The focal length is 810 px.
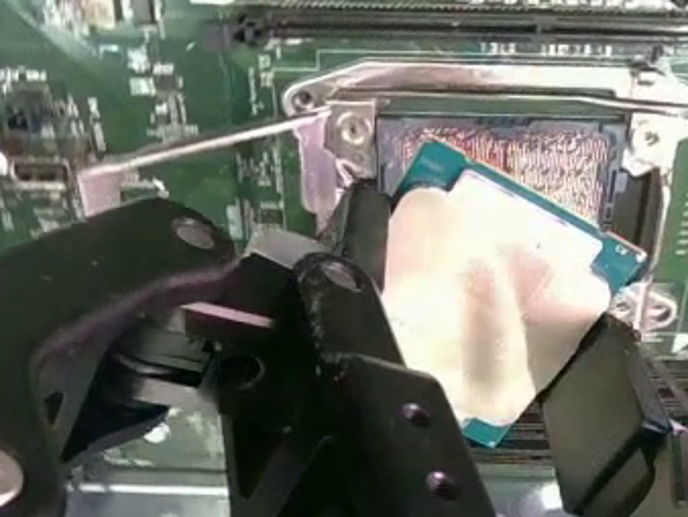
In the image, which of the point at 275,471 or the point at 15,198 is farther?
the point at 15,198

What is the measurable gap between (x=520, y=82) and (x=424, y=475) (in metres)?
0.134

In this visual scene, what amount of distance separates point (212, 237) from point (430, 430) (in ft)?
0.147

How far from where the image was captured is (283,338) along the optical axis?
0.371 feet

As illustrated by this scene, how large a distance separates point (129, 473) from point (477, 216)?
17.1cm

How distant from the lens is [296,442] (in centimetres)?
9.9

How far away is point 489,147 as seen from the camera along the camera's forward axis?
195 millimetres

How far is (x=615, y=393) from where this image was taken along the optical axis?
13.1 cm

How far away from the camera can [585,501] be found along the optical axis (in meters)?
0.125

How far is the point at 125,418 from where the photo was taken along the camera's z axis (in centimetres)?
10.2

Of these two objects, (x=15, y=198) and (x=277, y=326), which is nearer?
(x=277, y=326)

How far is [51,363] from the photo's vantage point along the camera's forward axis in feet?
0.265

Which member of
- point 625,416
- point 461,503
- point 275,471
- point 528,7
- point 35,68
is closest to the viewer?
point 461,503

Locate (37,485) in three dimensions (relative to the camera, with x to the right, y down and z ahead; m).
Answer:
(-0.024, 0.018, 0.064)

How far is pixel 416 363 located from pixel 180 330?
0.179 ft

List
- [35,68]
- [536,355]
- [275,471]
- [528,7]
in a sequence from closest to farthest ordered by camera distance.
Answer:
[275,471] < [536,355] < [528,7] < [35,68]

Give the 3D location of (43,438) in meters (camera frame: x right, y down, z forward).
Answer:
(-0.025, 0.015, 0.068)

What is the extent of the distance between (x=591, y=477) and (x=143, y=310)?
0.077 meters

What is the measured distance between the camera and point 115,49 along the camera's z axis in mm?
200

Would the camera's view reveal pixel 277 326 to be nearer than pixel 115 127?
Yes

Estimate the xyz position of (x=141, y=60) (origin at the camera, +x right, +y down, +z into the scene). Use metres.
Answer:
(-0.047, -0.046, 0.200)

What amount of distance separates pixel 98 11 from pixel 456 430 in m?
0.148

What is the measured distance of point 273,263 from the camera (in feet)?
0.401
